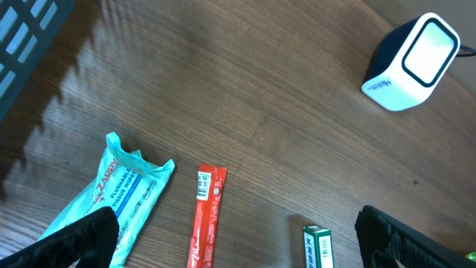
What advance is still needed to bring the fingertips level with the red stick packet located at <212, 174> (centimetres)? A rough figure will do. Roughly 17 centimetres ahead of the tips.
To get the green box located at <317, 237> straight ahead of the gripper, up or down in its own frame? To aim directly at the green box located at <317, 237>, the end effector must shift, in its own frame, down.
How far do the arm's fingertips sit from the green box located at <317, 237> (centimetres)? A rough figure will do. 26 centimetres away.
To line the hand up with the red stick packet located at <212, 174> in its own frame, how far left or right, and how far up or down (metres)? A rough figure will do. The gripper should go 0.03 metres to the left and 0.10 metres down.
